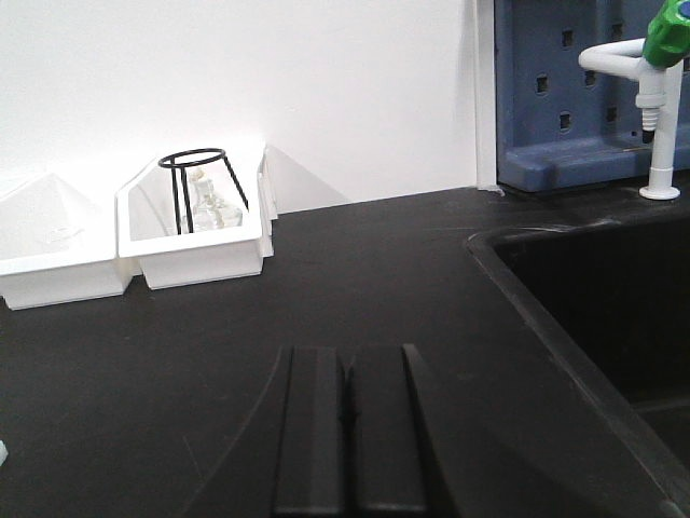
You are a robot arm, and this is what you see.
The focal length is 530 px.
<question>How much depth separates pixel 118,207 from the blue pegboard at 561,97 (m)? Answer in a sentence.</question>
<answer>Subtracting the depth of pixel 118,207 from that of the blue pegboard at 561,97 gives 0.174m.</answer>
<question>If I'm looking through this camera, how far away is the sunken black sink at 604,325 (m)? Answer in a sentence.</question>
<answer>The range from the camera to the sunken black sink at 604,325 is 0.694m.</answer>
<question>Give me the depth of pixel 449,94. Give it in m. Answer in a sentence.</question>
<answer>The image puts pixel 449,94 at a depth of 0.792m.</answer>
